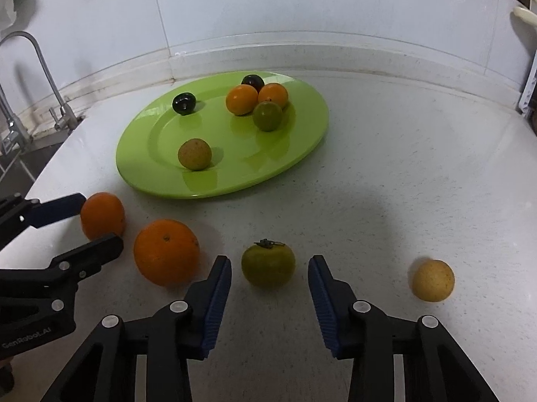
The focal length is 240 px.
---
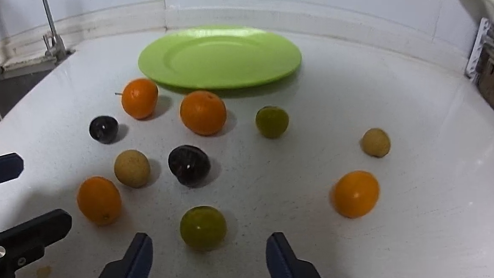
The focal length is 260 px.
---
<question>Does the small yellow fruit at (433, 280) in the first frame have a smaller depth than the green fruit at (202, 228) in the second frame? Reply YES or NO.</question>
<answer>YES</answer>
